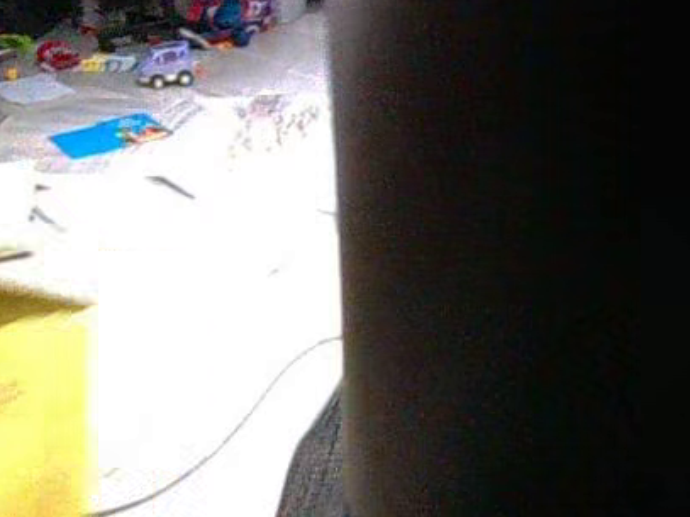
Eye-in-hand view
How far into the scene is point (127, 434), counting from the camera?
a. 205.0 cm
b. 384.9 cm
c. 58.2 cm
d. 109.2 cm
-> d. 109.2 cm
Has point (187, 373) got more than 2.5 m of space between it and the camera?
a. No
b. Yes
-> a. No
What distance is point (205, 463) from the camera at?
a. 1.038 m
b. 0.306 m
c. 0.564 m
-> a. 1.038 m
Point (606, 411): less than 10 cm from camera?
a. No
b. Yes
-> b. Yes
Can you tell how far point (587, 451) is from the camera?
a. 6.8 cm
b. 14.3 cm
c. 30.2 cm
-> a. 6.8 cm
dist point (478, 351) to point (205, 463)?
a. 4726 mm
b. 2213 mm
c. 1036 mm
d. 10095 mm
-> c. 1036 mm
